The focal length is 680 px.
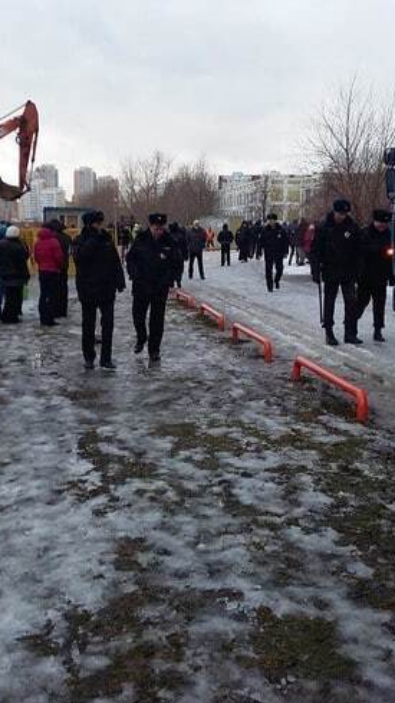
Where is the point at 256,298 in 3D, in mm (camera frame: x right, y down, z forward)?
(1383, -1252, 15996)

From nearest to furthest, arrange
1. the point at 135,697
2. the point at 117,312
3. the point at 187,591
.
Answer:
the point at 135,697 → the point at 187,591 → the point at 117,312

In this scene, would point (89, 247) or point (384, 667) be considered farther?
point (89, 247)

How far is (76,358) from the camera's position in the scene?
8.78 meters

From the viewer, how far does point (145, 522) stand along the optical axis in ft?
12.6

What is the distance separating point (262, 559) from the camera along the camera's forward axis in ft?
11.3

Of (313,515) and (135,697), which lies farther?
(313,515)

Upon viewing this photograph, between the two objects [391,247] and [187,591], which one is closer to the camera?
[187,591]

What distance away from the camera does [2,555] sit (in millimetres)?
3449

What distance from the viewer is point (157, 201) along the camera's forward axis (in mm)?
71923

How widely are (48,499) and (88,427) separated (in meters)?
1.52

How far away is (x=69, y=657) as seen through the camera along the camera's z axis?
8.76 ft

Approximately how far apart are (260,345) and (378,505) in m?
5.78

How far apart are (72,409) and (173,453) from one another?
62.8 inches

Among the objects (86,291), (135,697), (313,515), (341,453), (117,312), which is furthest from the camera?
(117,312)

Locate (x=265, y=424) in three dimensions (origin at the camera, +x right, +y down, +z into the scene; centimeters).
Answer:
(57, 61, 578)

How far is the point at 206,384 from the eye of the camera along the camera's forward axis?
729cm

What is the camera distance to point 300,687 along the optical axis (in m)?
2.52

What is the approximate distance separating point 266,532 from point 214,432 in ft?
6.05

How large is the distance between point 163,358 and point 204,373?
1064mm

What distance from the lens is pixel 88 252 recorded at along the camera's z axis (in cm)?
812

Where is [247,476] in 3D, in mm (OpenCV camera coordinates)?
(331, 822, 4539)

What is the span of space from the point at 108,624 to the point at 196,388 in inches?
169
